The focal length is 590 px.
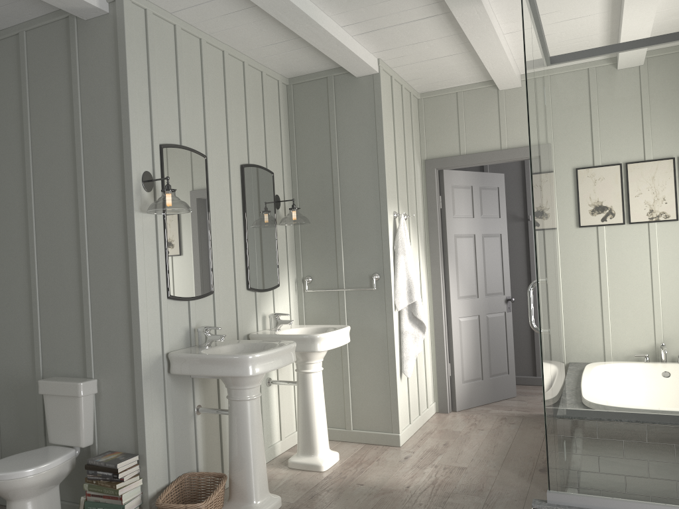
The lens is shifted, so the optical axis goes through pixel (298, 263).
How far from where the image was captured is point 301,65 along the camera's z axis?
4.26 metres

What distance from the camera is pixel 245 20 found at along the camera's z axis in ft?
11.3

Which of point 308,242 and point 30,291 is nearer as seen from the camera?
point 30,291

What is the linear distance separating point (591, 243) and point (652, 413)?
0.58m

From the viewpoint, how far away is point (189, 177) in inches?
133

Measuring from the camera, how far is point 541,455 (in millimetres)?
3848

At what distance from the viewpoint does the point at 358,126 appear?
430 centimetres

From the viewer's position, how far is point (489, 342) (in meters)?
5.32

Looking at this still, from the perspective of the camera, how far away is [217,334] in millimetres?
3546

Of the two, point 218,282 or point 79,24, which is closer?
point 79,24

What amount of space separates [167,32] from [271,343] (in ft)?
6.06

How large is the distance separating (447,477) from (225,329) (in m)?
1.62

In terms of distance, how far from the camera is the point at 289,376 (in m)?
4.35

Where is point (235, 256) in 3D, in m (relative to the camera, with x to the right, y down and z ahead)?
(-0.40, -0.05, 3.77)

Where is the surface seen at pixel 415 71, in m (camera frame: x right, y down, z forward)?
(0.91, -1.48, 4.53)

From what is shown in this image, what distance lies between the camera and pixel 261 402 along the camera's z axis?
397cm

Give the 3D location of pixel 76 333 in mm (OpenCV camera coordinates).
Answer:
(-1205, 380, 3180)

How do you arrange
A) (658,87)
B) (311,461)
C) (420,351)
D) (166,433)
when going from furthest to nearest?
(420,351) > (311,461) > (166,433) > (658,87)

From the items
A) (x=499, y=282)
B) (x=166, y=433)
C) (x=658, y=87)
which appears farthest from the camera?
(x=499, y=282)

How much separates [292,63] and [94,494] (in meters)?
3.05

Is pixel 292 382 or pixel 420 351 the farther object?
pixel 420 351

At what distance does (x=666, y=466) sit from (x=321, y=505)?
1848 millimetres

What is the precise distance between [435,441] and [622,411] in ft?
8.14
